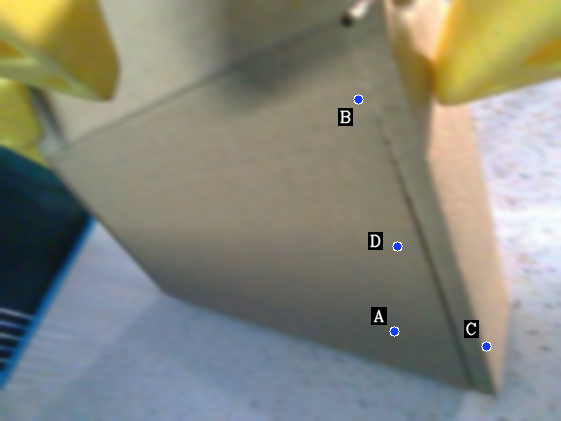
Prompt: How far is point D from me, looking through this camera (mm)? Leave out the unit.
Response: 115

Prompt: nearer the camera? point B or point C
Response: point B

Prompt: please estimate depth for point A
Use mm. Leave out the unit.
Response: 153

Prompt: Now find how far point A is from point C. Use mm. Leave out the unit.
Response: 36

